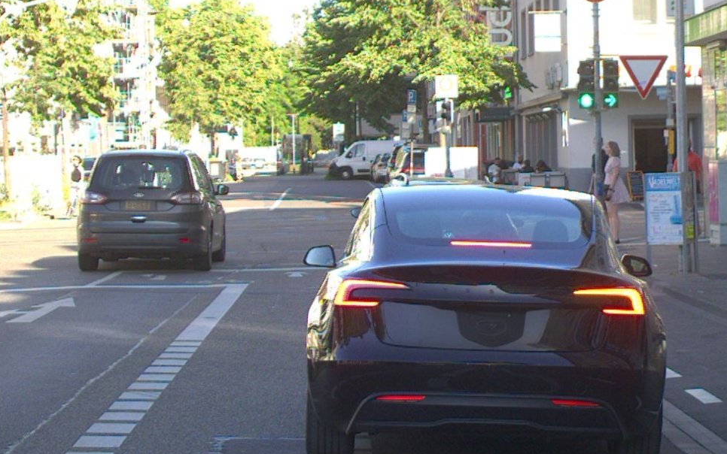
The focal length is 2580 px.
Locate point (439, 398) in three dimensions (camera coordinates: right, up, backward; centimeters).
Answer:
(36, -81, -1224)

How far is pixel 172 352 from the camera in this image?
21.7 m

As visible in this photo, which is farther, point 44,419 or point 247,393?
point 247,393

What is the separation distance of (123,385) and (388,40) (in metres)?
58.6

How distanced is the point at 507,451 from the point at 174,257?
920 inches

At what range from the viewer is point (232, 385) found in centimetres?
1859

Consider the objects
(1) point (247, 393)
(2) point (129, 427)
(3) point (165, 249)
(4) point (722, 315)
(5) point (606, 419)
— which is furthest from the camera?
(3) point (165, 249)

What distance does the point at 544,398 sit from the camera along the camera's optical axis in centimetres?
1222

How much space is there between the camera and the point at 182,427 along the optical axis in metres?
15.5

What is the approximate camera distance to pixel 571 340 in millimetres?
11981

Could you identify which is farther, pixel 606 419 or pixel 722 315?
pixel 722 315

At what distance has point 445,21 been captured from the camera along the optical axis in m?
76.3

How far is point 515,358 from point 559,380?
0.77 ft

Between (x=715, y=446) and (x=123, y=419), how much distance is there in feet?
11.9

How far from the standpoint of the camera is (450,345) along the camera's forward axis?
1194cm

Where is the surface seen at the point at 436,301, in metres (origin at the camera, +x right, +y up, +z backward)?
(0.35, -0.36, -12.40)

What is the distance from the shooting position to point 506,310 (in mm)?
12188

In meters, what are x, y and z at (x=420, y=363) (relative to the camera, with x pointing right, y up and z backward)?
(0.27, -0.64, -12.24)

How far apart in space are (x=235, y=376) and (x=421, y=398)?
7.12m

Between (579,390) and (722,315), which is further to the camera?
(722,315)

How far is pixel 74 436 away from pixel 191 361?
5830 millimetres

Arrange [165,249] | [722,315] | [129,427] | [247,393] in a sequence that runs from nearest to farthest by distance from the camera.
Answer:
[129,427] → [247,393] → [722,315] → [165,249]

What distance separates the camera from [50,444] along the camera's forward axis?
14.6m
